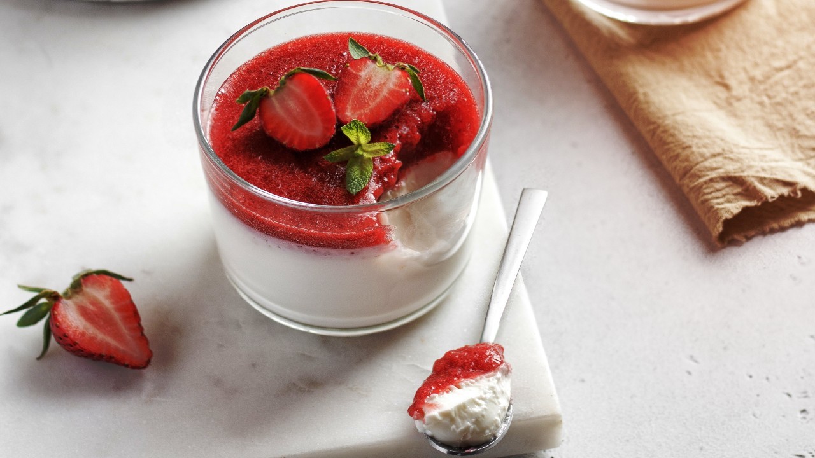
Tell me the width of the strawberry with green calyx @ 293,109 in the real world. I need it in cm. -> Probably around 2.6 cm.
The metal spoon is how far from the camera in cm? -> Maybe 45.1 cm.
